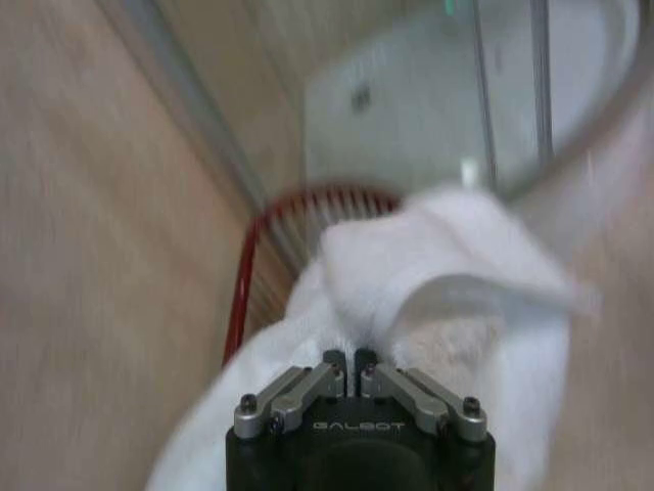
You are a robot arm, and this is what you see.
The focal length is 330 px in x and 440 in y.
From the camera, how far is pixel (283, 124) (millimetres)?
I'd estimate 469mm.

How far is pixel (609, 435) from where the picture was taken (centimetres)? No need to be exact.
47cm from the camera.

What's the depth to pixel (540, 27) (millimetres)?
Depth: 461mm.

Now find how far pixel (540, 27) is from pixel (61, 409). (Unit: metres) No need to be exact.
That's roughly 0.61m.

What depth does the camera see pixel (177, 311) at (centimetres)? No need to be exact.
35cm from the camera.

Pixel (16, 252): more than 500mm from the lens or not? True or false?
false

